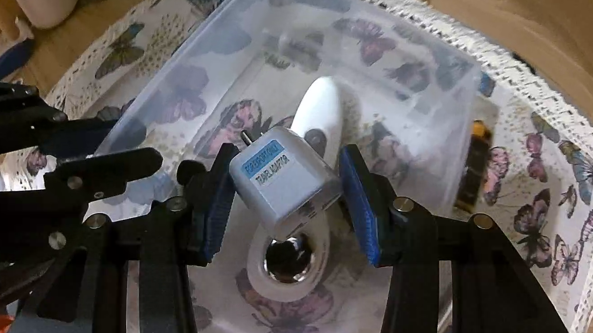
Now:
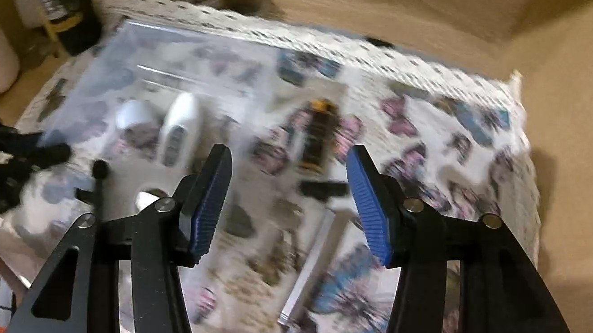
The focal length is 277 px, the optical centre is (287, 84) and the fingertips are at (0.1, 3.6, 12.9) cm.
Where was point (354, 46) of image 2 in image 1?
[509, 64]
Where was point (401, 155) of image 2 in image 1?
[532, 202]
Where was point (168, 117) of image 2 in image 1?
[300, 111]
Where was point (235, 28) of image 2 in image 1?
[391, 7]
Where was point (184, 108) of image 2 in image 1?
[323, 101]
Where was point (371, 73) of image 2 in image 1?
[519, 99]
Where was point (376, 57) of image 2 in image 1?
[526, 82]
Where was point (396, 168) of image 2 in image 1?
[526, 215]
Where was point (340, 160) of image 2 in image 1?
[486, 200]
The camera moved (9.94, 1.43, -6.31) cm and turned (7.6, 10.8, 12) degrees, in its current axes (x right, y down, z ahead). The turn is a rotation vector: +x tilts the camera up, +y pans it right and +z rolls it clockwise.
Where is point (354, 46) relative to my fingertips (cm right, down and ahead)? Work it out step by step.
Same point in image 1: (509, 64)
Lens distortion: too large to triangulate
Depth by eye ≈ 32.0 cm
Right of the camera ≈ 7.9 cm
Down from the camera ≈ -4.5 cm
Offset = (right, down, depth) − fingertips = (7.9, -4.5, 32.0) − (0.1, 3.6, 12.9) = (7.8, -8.1, 19.1) cm
Is that point where the fingertips would close? no
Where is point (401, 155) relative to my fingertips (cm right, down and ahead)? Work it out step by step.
Same point in image 1: (532, 202)
Lens distortion: too large to triangulate
Depth by eye ≈ 25.3 cm
Right of the camera ≈ 11.3 cm
Down from the camera ≈ 7.1 cm
Offset = (right, down, depth) − fingertips = (11.3, 7.1, 25.3) − (0.1, 3.6, 12.9) = (11.2, 3.5, 12.4) cm
Is that point where the fingertips would close? no
